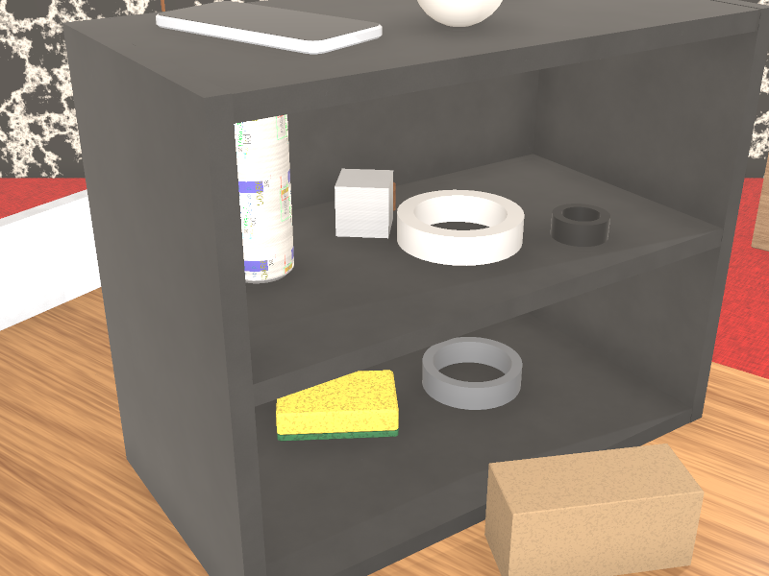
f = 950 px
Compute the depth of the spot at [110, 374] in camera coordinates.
38.2 inches
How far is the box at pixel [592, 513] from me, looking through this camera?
26.8 inches
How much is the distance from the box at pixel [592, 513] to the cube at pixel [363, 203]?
11.8 inches
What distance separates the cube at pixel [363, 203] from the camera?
30.5 inches
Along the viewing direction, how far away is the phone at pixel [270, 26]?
24.6 inches
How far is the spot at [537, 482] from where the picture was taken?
27.6 inches
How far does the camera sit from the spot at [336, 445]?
32.8 inches
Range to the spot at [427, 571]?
28.3 inches
